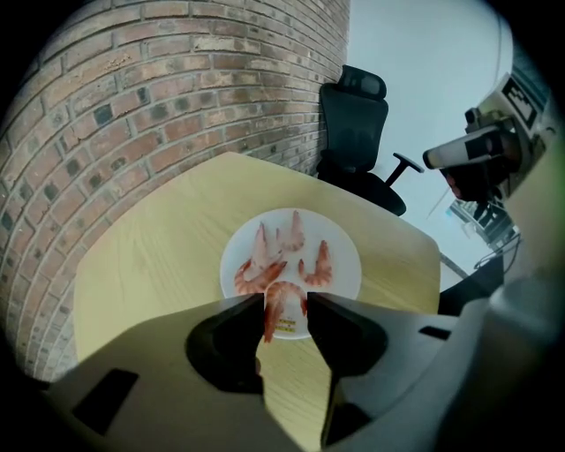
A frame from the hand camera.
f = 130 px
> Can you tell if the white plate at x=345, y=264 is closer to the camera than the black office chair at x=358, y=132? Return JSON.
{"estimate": true}
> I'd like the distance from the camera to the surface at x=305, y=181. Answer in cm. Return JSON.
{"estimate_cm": 26.0}
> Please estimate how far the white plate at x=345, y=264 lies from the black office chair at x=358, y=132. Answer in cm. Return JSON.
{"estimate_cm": 98.0}
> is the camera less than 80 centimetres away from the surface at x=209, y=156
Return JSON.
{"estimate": true}
